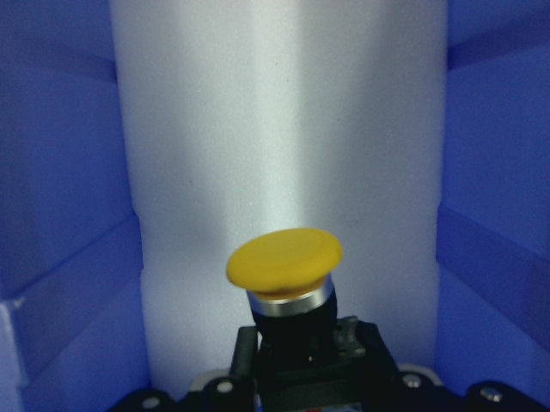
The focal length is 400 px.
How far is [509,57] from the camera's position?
16.2 cm

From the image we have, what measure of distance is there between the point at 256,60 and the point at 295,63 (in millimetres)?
19

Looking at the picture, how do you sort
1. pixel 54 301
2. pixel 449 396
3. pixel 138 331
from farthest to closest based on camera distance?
pixel 138 331 → pixel 54 301 → pixel 449 396

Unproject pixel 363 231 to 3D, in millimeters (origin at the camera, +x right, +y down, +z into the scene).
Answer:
(46, 14, 215)

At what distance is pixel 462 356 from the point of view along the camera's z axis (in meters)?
0.211

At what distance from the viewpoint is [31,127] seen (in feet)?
0.444

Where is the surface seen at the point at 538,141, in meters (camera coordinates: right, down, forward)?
(0.099, -0.025, 0.151)

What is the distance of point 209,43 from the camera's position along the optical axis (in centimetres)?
19.7

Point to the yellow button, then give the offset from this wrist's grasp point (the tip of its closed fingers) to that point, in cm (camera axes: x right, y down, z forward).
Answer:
[285, 261], offset (-0.9, -3.9, -2.4)

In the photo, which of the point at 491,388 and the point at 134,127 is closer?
the point at 491,388

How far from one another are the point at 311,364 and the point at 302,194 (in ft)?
0.329

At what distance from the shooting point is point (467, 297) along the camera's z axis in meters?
0.204

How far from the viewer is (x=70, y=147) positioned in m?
0.159

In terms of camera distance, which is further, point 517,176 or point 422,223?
point 422,223

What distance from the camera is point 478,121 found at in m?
0.184

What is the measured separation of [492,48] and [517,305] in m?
0.110

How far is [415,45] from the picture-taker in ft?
0.647

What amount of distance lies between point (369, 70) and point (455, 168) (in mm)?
66
